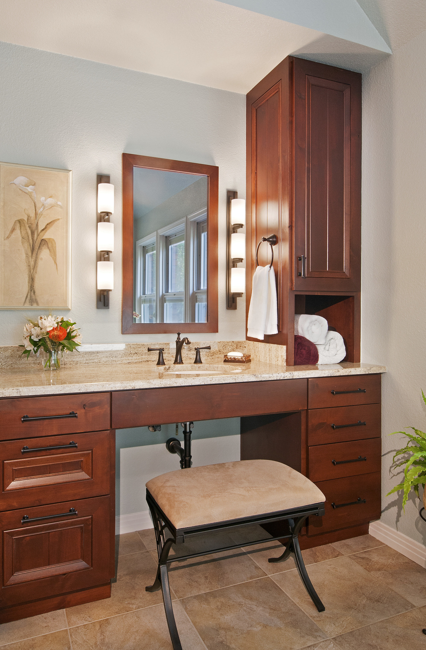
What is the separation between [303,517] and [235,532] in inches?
31.7

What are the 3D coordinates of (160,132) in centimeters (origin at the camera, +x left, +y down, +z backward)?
(29, -107, -263)

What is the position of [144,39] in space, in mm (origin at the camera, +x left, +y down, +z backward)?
(331, -1376, -2257)

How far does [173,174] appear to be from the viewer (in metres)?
2.66

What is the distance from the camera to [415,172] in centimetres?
226

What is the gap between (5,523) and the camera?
5.72 ft

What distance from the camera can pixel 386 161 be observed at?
244cm

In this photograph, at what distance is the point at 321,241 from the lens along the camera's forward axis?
2.50 meters

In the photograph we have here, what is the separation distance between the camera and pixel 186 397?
2029mm

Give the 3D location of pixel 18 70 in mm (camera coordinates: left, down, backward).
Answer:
(959, -1254, -2318)

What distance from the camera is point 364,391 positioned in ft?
7.95

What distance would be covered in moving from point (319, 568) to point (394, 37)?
2540 mm

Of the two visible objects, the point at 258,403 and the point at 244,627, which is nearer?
the point at 244,627

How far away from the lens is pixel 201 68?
2542 mm

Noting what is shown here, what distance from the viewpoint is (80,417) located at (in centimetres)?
184

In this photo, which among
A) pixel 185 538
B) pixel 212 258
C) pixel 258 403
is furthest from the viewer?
pixel 212 258

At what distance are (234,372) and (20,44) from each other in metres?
1.91

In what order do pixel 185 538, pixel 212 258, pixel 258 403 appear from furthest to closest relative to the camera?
pixel 212 258 > pixel 258 403 > pixel 185 538

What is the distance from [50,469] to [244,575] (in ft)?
3.25

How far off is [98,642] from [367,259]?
6.92ft

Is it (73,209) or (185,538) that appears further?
(73,209)

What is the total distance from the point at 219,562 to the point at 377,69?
261cm

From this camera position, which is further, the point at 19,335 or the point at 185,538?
the point at 19,335
